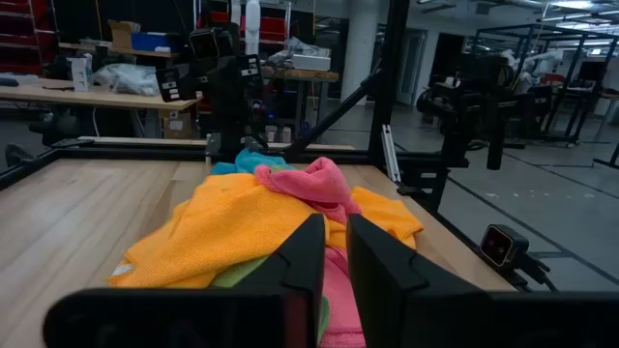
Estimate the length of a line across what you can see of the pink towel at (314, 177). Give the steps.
True span ≈ 6.3 cm
Opposite edges: (303, 201), (324, 158)
Apparent span = √((324 − 303)² + (201 − 158)²) = 48 px
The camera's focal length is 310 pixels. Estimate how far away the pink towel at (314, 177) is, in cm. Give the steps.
Depth = focal length × true span ÷ apparent span = 310 × 6.3 ÷ 48 = 40.7 cm
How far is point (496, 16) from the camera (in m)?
4.860
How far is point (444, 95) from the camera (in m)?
0.788
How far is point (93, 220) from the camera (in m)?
0.443
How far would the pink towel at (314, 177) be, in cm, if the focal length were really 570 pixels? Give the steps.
Depth = focal length × true span ÷ apparent span = 570 × 6.3 ÷ 48 = 74.8 cm
